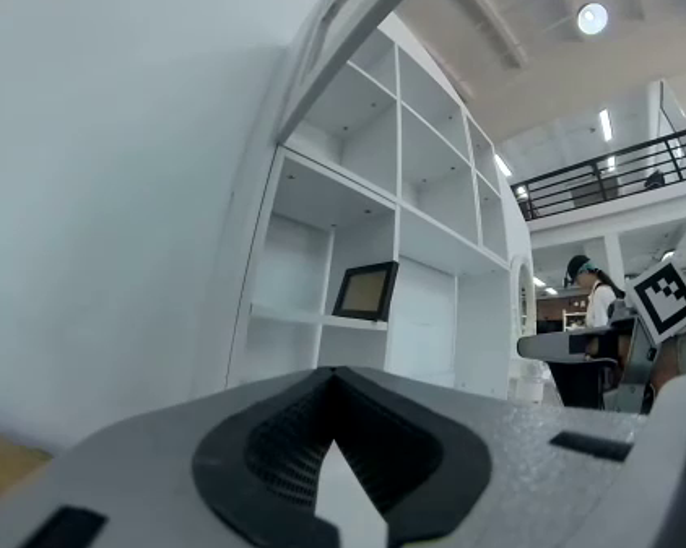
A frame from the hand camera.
viewer distance to the surface at x=207, y=57 (centimeters) = 48
closer to viewer the surface at x=451, y=267 vs the surface at x=330, y=204 = surface at x=330, y=204
sensor-to-surface at x=147, y=402 distance (centimeters) = 39
